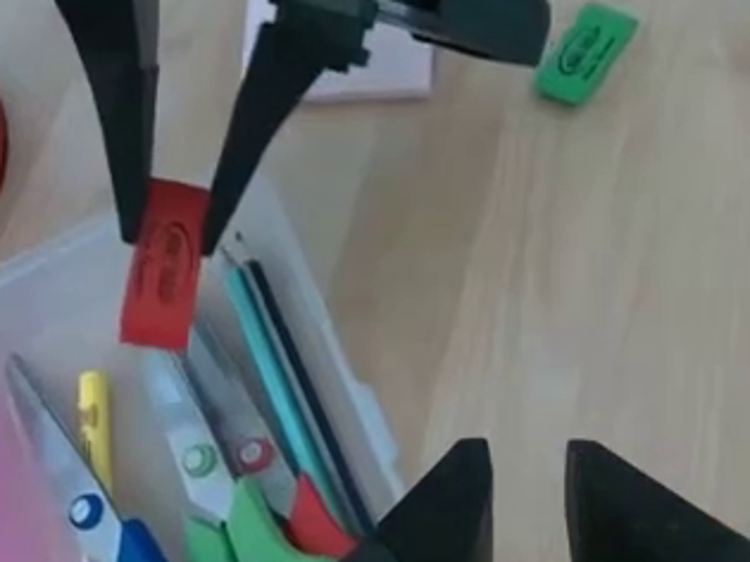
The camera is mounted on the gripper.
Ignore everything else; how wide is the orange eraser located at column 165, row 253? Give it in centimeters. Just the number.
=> 2.0
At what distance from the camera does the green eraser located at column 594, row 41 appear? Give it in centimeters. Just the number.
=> 29.1
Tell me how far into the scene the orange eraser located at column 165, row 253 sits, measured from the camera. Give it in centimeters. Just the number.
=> 22.7
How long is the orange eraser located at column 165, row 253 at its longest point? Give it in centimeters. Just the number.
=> 5.0
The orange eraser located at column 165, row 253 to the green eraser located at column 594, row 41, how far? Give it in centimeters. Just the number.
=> 17.5
